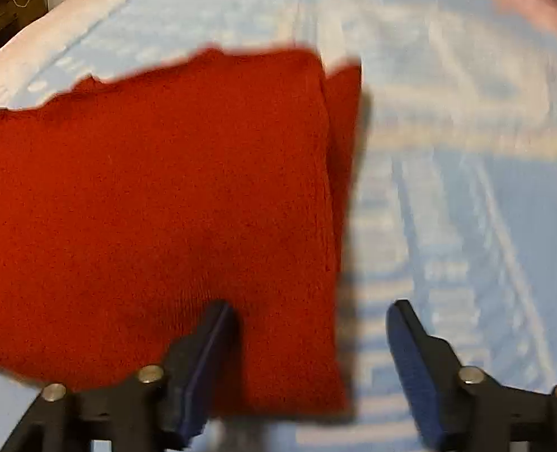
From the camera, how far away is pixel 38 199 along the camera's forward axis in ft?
0.619

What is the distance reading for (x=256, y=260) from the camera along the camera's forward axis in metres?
0.132

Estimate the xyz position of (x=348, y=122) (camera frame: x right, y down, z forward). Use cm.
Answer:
(3.9, -5.9, 18.7)

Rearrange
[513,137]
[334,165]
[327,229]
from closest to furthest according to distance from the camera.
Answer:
[327,229] < [334,165] < [513,137]

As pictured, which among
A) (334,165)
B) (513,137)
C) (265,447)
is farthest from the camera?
(513,137)

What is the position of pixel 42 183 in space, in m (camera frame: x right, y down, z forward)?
(-0.168, -0.028, 0.200)

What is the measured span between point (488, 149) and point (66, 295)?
251 millimetres

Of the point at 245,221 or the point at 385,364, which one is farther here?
the point at 245,221

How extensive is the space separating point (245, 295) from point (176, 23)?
0.429 m

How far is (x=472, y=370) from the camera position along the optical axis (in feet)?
0.234

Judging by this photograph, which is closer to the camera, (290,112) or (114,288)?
(114,288)

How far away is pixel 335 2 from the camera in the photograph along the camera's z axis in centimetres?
38.6

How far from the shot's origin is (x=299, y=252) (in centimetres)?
13.1

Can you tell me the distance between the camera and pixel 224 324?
4.18 inches

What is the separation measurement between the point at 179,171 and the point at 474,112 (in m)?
0.207

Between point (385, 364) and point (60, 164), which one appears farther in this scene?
point (60, 164)

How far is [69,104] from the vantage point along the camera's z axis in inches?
10.50

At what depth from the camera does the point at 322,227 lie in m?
0.135

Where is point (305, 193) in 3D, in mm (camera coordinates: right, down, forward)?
(11, -14, 146)

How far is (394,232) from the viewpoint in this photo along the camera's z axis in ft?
0.515

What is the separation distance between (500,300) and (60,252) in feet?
0.692

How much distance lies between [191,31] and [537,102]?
38.0 centimetres

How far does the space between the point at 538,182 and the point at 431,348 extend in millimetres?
149
